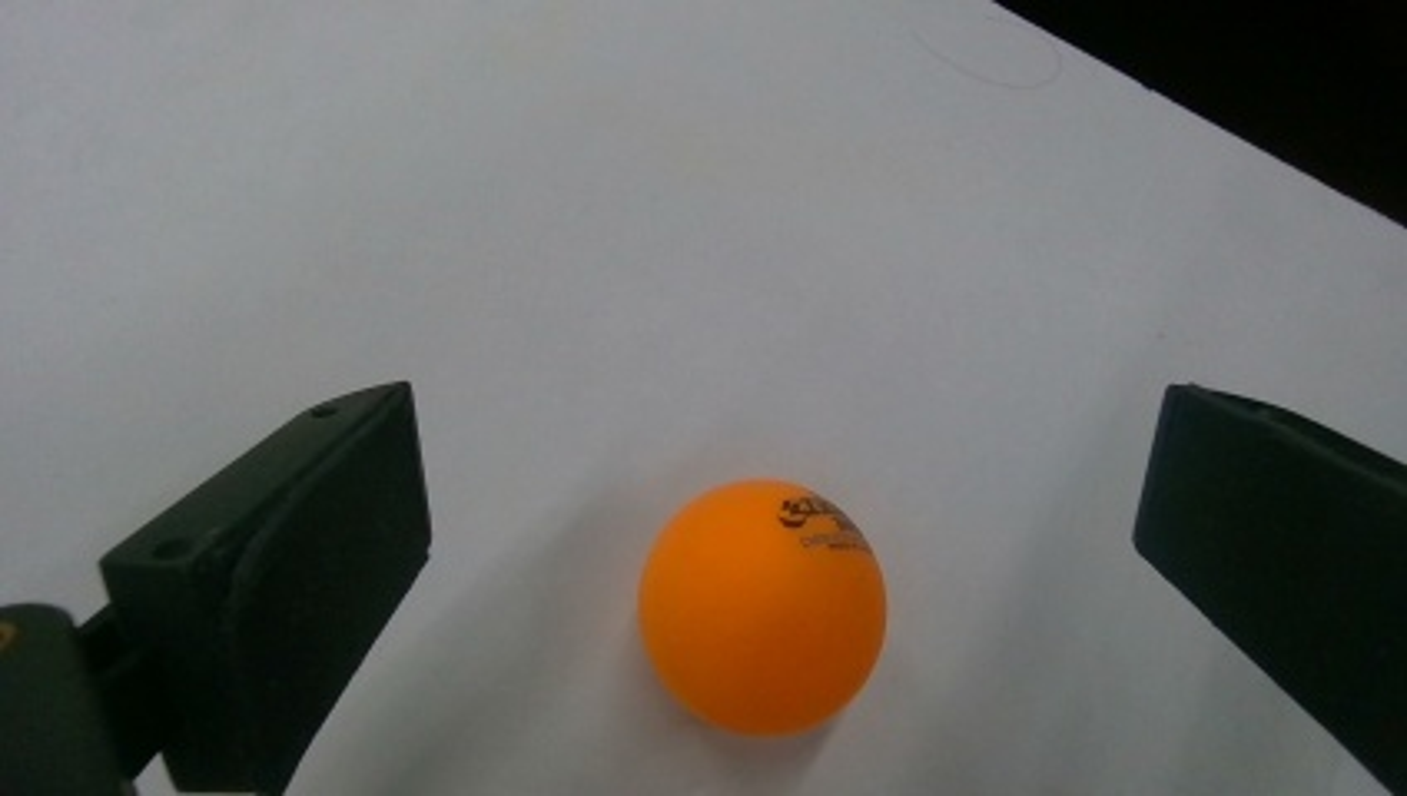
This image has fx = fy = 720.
breadth of the orange ball @ (764, 605)	3.8cm
the orange ball @ (764, 605) distance from lens	10.4cm
